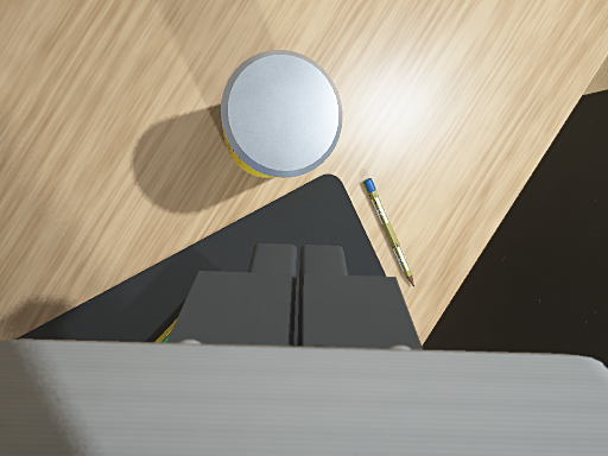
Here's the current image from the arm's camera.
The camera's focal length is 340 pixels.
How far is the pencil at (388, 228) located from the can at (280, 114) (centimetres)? 18.1
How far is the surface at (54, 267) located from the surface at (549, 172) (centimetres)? 89.1
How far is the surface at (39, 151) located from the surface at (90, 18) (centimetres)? 11.2
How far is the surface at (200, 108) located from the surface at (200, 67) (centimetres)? 3.4
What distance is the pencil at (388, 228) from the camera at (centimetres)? 33.4
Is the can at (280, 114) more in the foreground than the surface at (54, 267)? Yes.
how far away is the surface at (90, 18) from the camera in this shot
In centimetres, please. 26.3
